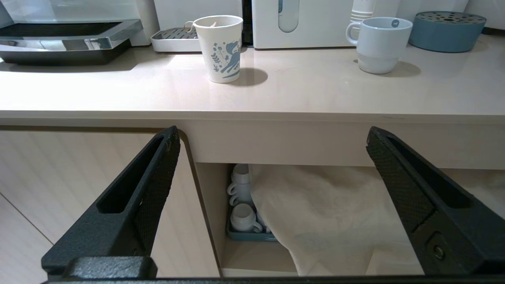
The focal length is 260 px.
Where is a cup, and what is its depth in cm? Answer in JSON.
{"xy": [384, 30], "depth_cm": 38.3}
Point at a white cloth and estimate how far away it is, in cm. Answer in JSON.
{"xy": [325, 206], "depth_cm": 64.6}
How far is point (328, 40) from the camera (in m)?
0.525
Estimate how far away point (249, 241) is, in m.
0.728
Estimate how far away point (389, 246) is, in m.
0.659
